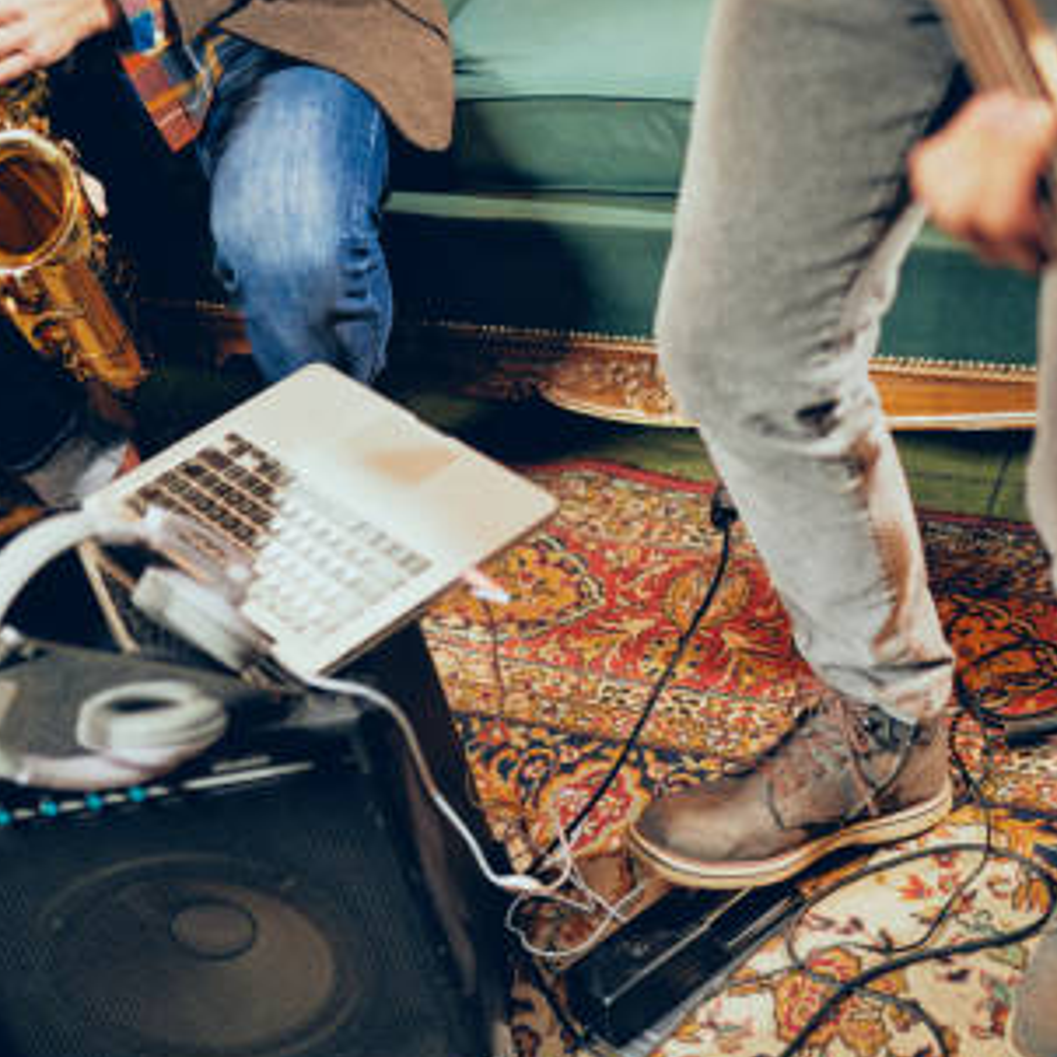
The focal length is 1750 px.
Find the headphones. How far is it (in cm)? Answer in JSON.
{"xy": [113, 712], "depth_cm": 111.5}
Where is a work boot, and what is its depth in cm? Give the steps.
Position in the image: (803, 799)
Opposite edges: (638, 855), (946, 747)
Apparent span = √((946 - 638)² + (855 - 747)²) = 326 px
Real span ≈ 27.8 cm
Distance from the camera = focal length · real span / apparent span = 1750 · 27.8 / 326 = 149.2 cm
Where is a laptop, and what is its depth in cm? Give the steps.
Position in the image: (327, 512)
Opposite edges: (89, 498), (551, 516)
Apparent span = √((551 - 89)² + (516 - 498)²) = 462 px
Real span ≈ 33.2 cm
Distance from the camera = focal length · real span / apparent span = 1750 · 33.2 / 462 = 125.8 cm
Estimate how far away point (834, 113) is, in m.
1.107
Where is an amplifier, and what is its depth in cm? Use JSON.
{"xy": [166, 897], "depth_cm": 124.0}
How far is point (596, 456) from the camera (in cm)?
206.5
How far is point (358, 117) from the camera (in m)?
1.736
